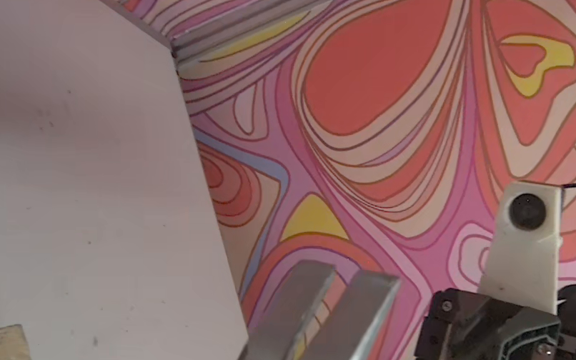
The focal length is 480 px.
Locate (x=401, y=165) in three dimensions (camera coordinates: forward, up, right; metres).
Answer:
(0.762, 0.019, 0.184)

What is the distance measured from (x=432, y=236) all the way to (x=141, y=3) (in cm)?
55.3

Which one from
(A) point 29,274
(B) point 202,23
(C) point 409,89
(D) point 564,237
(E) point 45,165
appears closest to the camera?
(A) point 29,274

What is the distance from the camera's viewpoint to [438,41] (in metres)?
0.770

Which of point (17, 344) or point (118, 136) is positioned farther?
point (118, 136)

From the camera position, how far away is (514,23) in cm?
73.6

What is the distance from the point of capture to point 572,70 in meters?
0.700

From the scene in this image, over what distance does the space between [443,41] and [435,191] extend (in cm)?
22.3

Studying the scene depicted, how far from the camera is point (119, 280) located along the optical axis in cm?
49.3

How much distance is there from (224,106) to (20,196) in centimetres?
49.3

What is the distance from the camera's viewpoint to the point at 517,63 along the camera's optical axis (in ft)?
2.383

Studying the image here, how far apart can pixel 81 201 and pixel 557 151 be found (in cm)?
63.6

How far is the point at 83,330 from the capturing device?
423 millimetres

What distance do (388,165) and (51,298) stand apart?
52.1 cm

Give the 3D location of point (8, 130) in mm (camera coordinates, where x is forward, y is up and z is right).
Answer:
(432, 36, -232)

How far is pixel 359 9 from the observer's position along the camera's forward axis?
82.1cm

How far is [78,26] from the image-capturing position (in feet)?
1.922

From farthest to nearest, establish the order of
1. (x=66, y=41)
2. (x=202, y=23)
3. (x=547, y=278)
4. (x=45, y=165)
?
(x=202, y=23) → (x=66, y=41) → (x=45, y=165) → (x=547, y=278)

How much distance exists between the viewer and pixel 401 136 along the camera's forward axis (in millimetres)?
768

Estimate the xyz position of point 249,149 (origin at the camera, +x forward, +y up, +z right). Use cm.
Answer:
(85.0, 4.5, -6.1)

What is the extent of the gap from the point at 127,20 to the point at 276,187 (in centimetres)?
31.7

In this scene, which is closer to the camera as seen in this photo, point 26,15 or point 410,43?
point 26,15
